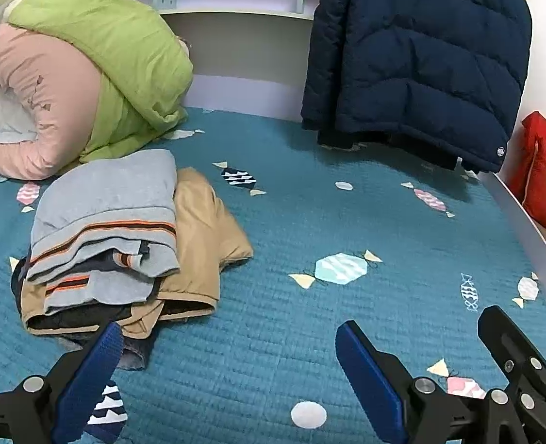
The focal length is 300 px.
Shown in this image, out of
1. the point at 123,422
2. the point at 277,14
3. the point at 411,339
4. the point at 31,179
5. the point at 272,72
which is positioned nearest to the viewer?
the point at 123,422

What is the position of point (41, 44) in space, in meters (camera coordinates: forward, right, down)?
(0.454, -0.523, -0.447)

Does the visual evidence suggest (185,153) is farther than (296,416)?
Yes

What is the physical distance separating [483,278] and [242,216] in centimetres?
53.7

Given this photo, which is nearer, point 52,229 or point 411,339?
point 52,229

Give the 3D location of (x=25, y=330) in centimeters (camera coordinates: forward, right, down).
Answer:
(29.3, -34.5, 15.0)

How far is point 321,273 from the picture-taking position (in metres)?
0.48

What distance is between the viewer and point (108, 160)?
0.42 metres

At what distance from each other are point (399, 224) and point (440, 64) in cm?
40.9

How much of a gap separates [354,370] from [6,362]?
1.415 ft

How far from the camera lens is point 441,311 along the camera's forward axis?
0.44 meters

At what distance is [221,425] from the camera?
0.27 m

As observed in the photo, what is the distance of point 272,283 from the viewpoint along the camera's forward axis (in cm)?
44.9

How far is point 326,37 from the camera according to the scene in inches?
22.81

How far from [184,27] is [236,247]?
884mm

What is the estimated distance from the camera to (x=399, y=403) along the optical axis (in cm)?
6.8

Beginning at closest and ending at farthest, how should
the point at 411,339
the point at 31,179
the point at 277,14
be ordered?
1. the point at 411,339
2. the point at 31,179
3. the point at 277,14

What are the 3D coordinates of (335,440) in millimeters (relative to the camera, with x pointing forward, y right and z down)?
(269, 82, 245)

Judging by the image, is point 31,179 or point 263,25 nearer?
point 31,179

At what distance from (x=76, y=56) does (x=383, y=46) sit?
2.287 ft

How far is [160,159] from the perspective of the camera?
42.6 cm

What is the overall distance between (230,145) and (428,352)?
27.78 inches

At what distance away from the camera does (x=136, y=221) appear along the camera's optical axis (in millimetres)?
317
